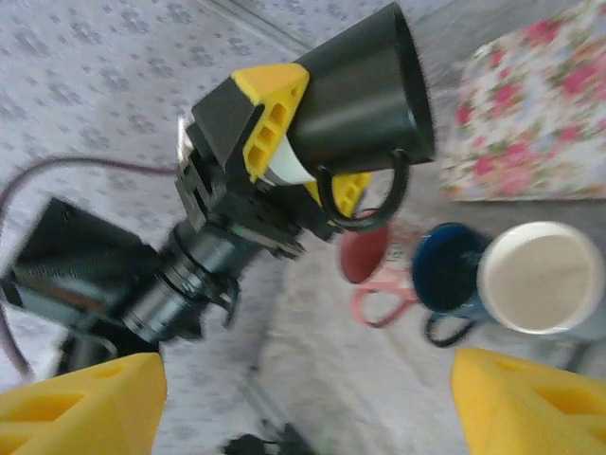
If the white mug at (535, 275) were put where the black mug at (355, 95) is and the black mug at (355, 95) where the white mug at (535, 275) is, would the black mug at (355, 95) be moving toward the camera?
no

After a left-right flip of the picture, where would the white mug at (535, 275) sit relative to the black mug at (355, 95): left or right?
left

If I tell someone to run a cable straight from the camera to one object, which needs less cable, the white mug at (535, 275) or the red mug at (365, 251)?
the white mug

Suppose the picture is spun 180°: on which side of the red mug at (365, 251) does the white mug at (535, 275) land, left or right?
left

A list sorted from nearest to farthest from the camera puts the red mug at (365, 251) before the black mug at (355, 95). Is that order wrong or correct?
wrong

